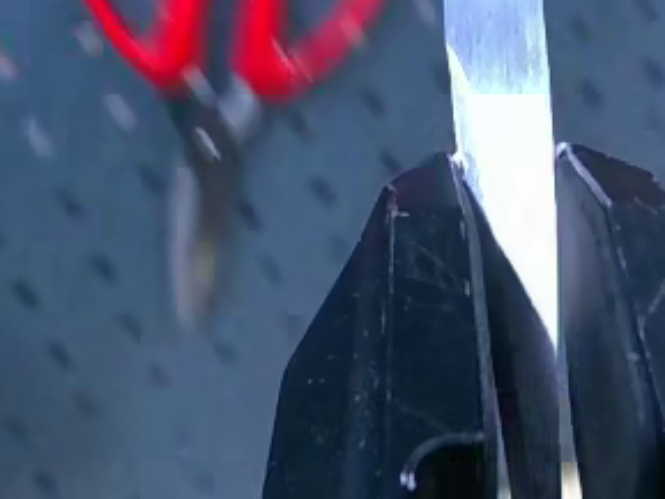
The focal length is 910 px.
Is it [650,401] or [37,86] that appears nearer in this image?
[650,401]

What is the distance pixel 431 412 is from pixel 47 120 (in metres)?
0.23

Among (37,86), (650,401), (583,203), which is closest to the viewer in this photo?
(650,401)

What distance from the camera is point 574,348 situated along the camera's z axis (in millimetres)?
85

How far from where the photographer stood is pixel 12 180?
0.28 m

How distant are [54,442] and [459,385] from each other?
0.29m

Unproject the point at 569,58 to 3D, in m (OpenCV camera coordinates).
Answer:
(0.077, -0.062, 0.286)

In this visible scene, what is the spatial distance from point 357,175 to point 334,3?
0.06 metres

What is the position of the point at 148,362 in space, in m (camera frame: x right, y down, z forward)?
(-0.061, 0.037, 0.319)

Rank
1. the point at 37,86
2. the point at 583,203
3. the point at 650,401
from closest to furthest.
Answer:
the point at 650,401 → the point at 583,203 → the point at 37,86

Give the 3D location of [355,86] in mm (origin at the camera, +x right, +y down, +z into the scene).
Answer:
(7, -50, 277)

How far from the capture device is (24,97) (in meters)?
0.26

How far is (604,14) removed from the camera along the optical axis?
28.1 centimetres

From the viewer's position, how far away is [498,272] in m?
0.09

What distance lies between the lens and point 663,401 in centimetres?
6.4

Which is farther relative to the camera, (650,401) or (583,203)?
(583,203)

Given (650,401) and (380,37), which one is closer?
(650,401)

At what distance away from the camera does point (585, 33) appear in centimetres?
28.3

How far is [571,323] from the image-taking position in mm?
86

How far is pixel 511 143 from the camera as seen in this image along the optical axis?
98 millimetres

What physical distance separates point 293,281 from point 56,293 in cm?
7.4
